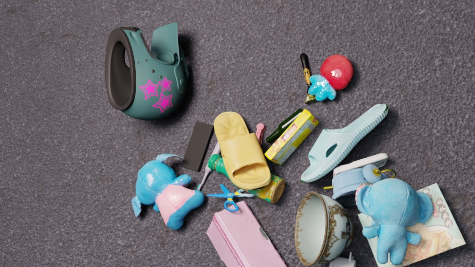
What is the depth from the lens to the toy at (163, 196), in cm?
115.9
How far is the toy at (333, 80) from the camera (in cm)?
109.9
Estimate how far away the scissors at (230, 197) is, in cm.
111.4
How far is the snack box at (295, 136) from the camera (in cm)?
108.8
